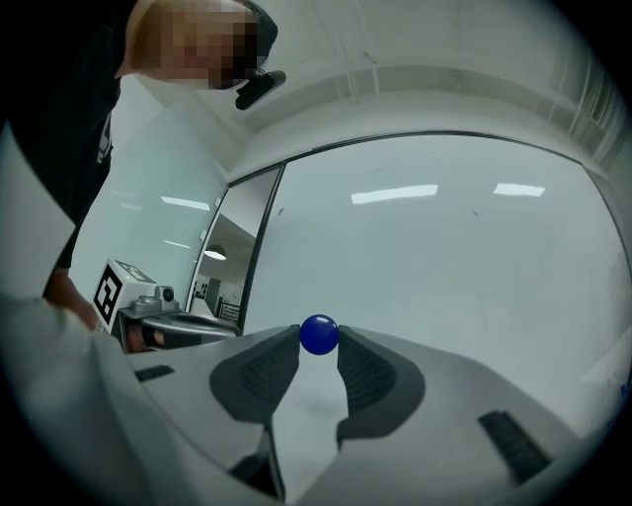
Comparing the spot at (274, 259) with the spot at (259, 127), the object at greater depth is the spot at (259, 127).
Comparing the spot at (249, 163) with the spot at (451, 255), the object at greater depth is the spot at (249, 163).
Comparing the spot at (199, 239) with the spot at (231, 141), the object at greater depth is the spot at (231, 141).
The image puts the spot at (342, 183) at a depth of 30.4 centimeters.
